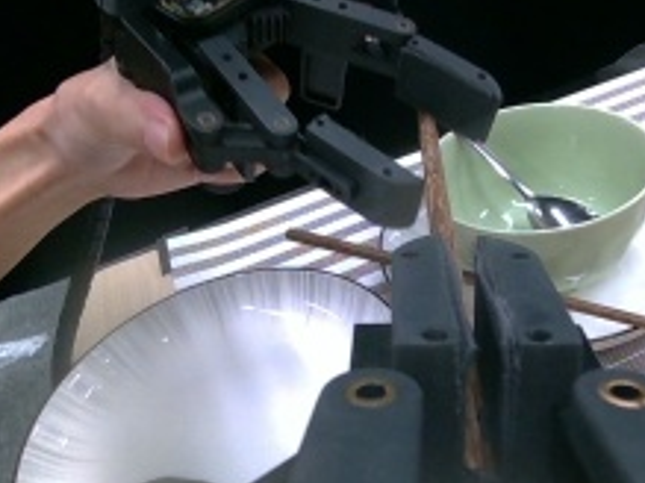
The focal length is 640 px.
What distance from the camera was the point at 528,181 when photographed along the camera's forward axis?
0.368 metres

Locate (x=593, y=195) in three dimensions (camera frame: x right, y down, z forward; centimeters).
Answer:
(15.5, -2.6, 35.0)

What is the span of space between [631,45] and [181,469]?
67.04 inches

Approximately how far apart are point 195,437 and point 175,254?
0.172m

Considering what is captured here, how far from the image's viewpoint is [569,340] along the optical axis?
0.071 meters

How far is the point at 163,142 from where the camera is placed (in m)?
0.233

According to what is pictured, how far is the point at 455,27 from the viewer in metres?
1.427

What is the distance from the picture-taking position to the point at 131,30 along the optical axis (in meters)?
0.221

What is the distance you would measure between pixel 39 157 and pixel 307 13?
5.79 inches

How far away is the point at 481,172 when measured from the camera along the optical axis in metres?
0.367

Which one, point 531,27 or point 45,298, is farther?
point 45,298

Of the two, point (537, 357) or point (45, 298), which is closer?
point (537, 357)

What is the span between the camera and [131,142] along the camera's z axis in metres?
0.271

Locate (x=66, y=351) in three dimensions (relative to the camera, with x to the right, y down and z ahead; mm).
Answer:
(-150, 66, 399)

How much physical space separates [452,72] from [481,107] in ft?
0.054

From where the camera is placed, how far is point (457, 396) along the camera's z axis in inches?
2.89

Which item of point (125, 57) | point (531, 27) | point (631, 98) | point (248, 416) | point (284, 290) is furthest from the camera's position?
point (531, 27)
